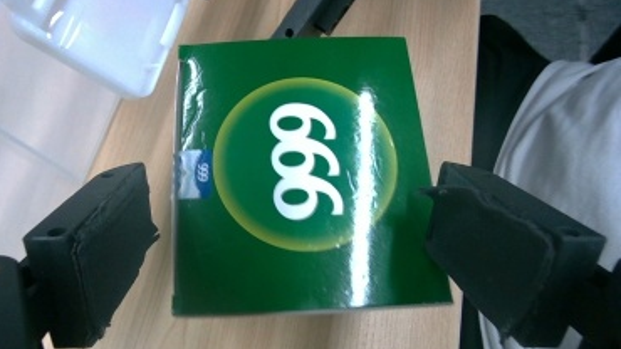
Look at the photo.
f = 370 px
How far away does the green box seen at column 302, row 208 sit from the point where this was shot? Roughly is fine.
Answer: Roughly 0.10 m from the viewpoint.
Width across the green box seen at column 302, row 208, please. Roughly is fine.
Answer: That'd be about 0.07 m.
